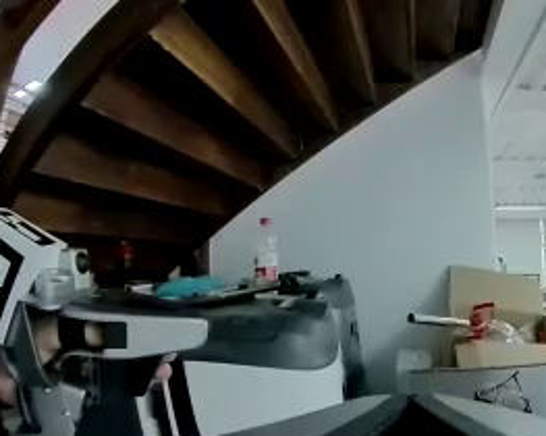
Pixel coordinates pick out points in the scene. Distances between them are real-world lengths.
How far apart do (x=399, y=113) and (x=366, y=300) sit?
44.89 inches

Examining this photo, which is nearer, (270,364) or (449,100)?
(270,364)

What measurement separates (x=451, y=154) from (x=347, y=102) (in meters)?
0.694

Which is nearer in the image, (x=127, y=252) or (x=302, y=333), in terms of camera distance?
(x=302, y=333)

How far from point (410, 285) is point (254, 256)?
94.4cm

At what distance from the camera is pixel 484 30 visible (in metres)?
1.423

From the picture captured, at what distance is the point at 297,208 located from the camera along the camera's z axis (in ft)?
6.259

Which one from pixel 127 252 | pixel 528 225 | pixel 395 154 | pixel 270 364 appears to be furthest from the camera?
pixel 528 225

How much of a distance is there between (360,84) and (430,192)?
0.730 meters

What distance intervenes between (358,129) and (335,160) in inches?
9.13

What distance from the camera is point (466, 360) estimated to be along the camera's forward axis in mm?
842

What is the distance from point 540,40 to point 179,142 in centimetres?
185.3

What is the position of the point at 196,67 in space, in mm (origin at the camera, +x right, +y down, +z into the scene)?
(-273, -478, 1052)

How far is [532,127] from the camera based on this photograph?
245.0cm

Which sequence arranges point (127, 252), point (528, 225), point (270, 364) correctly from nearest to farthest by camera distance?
point (270, 364), point (127, 252), point (528, 225)

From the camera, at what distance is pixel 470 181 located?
1.581 meters

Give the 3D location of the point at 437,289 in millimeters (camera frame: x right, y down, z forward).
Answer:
(908, 419, 1600)

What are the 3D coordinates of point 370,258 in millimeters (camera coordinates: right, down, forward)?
(542, 234, 1746)

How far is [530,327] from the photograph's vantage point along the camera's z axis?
3.764 feet

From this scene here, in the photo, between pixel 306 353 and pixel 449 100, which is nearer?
pixel 306 353

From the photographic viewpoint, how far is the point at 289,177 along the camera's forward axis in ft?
6.354

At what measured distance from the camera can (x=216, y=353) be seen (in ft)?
1.907

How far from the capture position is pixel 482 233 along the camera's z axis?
153.3 cm
